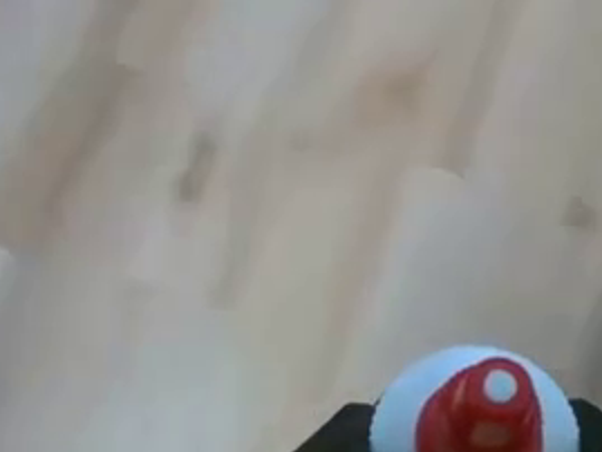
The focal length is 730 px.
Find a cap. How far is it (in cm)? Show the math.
Position in the image: (480, 419)
Edge pixels: (417, 430), (540, 430)
Size in the image = 540 - 417 = 123 px
Physical size ≈ 1.4 cm
Depth = focal length · physical size / size in the image = 730 · 1.4 / 123 = 8.3 cm
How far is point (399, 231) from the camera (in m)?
0.297
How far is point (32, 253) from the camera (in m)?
0.279
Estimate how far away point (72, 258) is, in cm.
28.0
